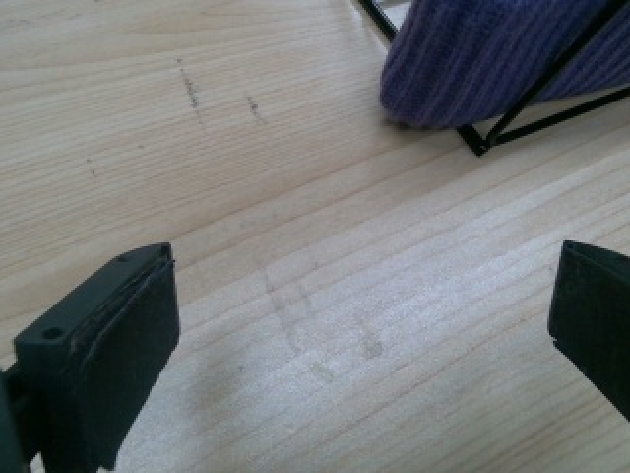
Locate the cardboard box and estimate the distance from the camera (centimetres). No cardboard box visible.
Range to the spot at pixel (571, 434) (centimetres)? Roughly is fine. Approximately 12 centimeters.
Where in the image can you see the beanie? (530, 54)
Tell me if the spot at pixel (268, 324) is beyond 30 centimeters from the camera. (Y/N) N.
